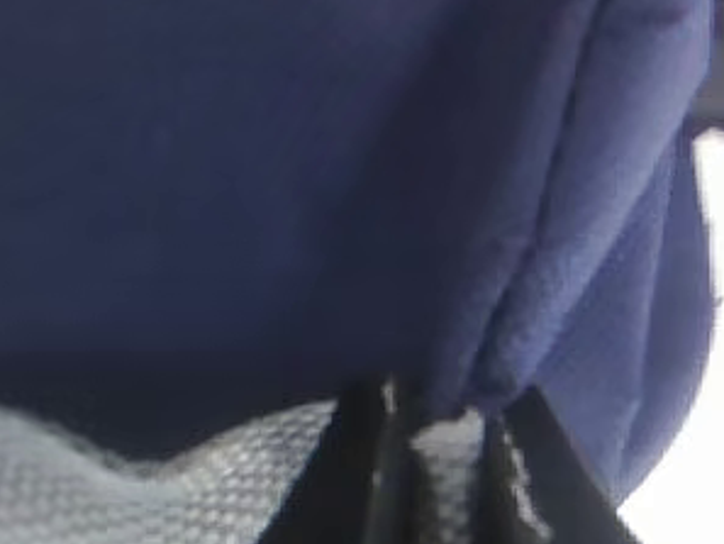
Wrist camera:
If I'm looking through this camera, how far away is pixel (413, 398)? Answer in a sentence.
It's about 112 millimeters away.

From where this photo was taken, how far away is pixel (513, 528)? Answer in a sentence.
It's roughly 90 millimeters from the lens.

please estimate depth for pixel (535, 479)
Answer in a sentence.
It's about 96 millimeters away.

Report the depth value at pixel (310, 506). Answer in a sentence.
The depth is 94 millimeters.

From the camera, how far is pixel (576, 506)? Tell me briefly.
Close to 93 millimeters.

